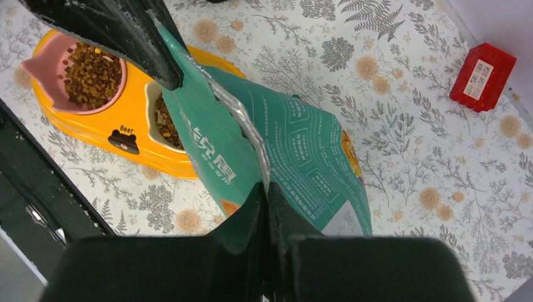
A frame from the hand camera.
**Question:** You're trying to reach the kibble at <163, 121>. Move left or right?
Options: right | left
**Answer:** left

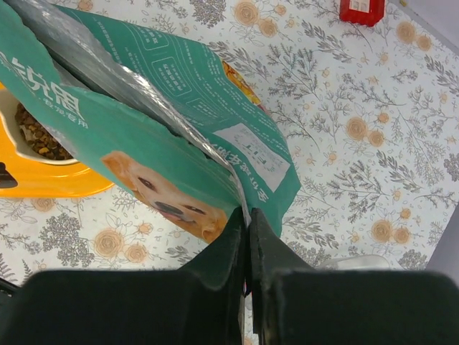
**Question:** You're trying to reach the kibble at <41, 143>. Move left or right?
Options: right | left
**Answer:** left

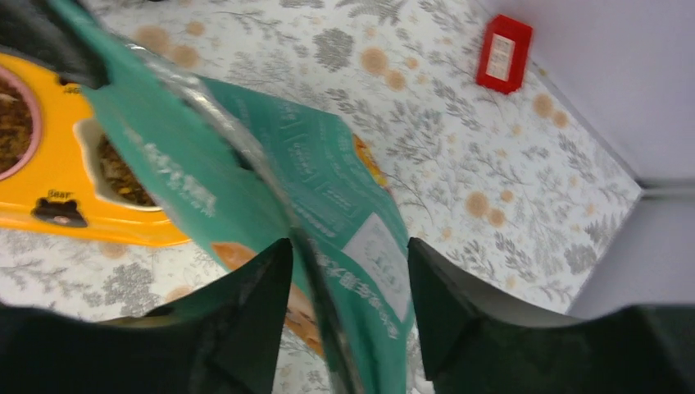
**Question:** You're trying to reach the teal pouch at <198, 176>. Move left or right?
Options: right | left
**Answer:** left

